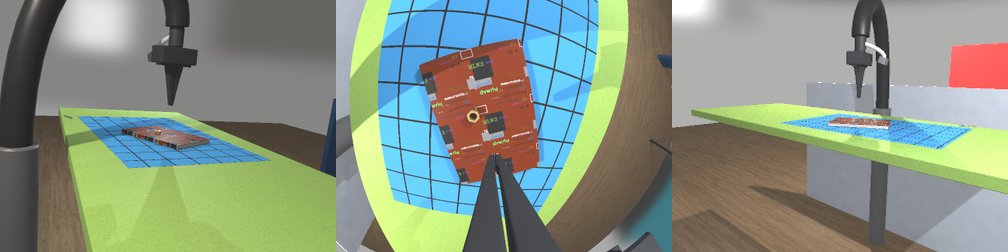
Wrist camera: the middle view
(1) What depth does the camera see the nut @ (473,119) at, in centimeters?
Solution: 20.4 cm
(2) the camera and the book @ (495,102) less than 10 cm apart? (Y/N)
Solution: N
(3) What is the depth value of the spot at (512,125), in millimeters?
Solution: 222 mm
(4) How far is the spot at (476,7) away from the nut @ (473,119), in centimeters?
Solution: 16.8 cm
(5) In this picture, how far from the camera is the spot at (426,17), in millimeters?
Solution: 152 mm
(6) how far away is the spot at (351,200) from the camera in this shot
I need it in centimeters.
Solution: 34.0 cm
